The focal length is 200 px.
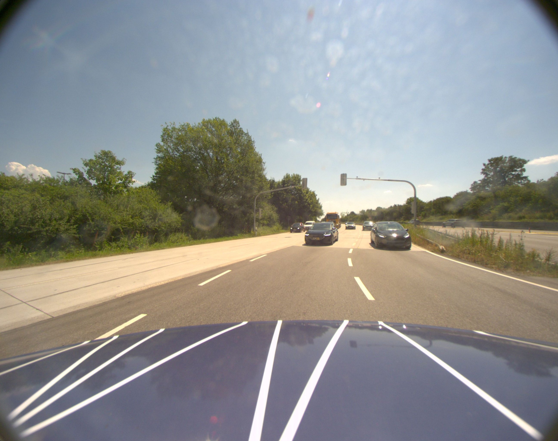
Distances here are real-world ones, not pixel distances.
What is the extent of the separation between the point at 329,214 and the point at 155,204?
32624mm

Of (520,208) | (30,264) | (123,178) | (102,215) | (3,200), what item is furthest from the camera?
(520,208)

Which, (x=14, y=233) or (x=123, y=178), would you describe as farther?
(x=123, y=178)

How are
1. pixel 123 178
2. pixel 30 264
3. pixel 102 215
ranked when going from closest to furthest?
pixel 30 264 < pixel 102 215 < pixel 123 178

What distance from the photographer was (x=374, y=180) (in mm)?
19642

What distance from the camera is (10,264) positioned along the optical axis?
8.62m

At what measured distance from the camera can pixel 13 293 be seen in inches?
207

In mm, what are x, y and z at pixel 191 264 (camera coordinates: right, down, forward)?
(-3613, 1728, 8009)

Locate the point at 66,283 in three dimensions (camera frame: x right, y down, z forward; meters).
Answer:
(-6.38, 1.81, 5.87)

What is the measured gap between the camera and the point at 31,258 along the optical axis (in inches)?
372

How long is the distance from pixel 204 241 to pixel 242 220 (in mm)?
11187

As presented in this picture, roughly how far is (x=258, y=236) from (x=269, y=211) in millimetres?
11980

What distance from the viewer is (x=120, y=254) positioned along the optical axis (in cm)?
1102

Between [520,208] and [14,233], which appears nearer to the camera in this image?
[14,233]

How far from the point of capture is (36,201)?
10091 millimetres

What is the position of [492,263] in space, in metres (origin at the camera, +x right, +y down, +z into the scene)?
(7.47, 1.42, 6.89)

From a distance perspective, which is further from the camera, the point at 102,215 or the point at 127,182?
the point at 127,182

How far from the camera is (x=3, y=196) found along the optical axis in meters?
9.63

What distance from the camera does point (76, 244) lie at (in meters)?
11.2

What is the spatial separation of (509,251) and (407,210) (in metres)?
84.4

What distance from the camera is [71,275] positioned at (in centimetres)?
673

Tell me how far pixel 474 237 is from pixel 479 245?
39 cm

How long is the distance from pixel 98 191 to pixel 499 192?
5705 cm
